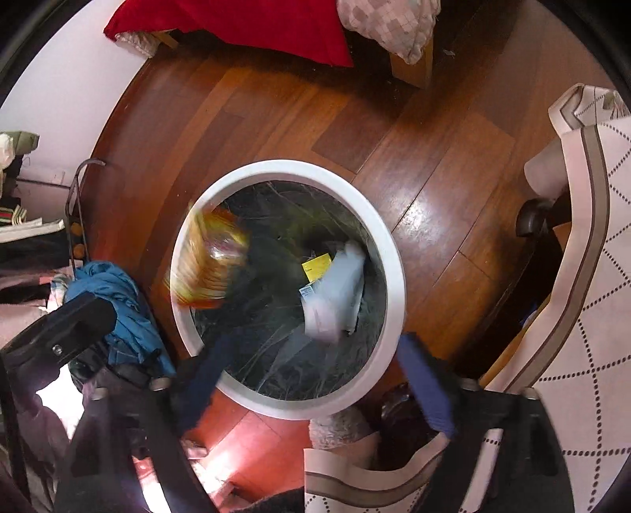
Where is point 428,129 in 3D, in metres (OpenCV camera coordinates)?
(0.237, -0.286, 0.399)

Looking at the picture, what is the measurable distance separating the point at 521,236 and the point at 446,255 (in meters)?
0.172

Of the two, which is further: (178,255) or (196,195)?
(196,195)

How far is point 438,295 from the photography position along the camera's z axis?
15.89 inches

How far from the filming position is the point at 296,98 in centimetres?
49.6

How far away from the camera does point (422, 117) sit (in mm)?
402

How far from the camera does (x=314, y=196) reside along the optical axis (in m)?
0.232

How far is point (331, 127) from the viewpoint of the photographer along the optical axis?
0.468 m

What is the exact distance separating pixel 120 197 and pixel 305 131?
2.843 feet

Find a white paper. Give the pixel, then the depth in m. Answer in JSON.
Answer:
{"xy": [334, 295], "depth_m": 0.342}

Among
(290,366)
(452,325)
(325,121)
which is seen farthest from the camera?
(325,121)

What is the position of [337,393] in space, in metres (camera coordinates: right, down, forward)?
(0.021, 0.110, 0.193)

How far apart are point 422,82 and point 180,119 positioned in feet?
2.537

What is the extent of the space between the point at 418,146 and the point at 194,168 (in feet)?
1.935

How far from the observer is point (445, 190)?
0.395m

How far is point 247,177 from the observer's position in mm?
213

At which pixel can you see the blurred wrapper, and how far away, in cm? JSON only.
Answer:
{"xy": [208, 260], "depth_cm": 25.3}

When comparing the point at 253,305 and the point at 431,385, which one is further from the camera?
the point at 253,305

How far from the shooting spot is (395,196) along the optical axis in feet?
1.406
